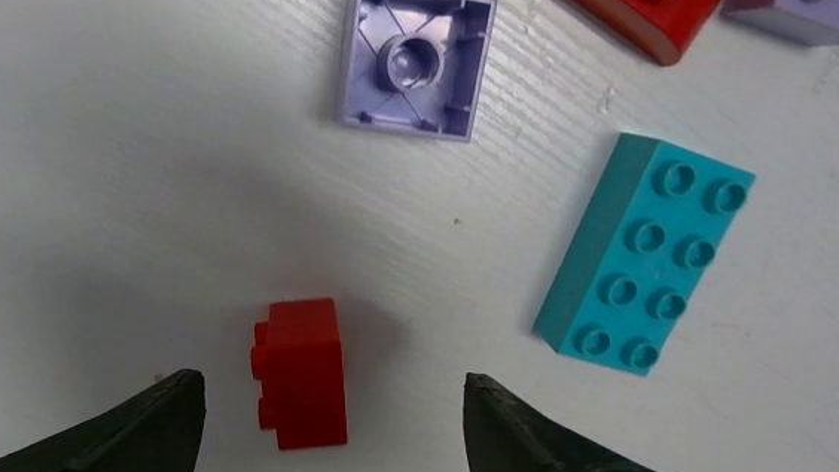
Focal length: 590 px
Find the eight-stud cyan block. Give the pixel, then the depth in cm. Answer: [646, 273], 16cm
Point to a small red brick, then give the depth in cm. Answer: [299, 371], 15cm
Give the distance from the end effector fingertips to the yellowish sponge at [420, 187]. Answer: not found
